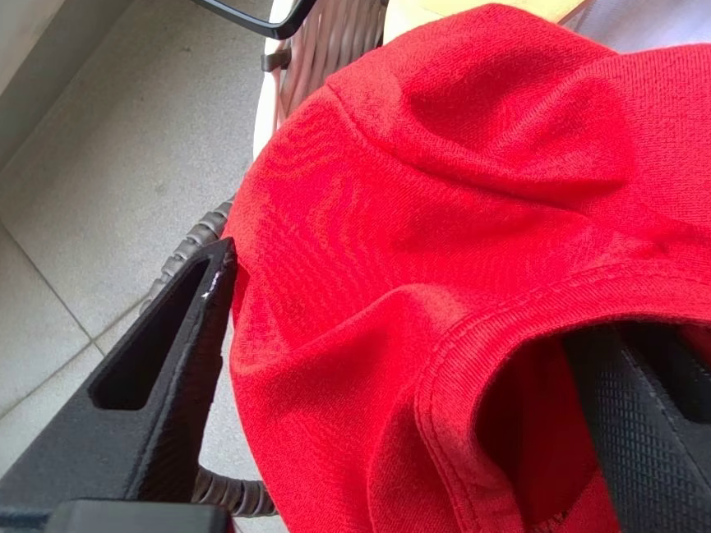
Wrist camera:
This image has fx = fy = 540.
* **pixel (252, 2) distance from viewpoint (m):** 0.510
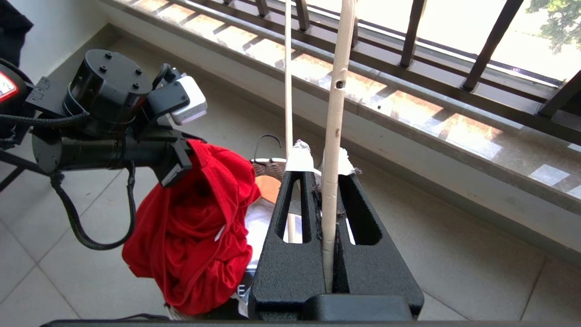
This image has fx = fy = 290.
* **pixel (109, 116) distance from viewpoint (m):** 0.273
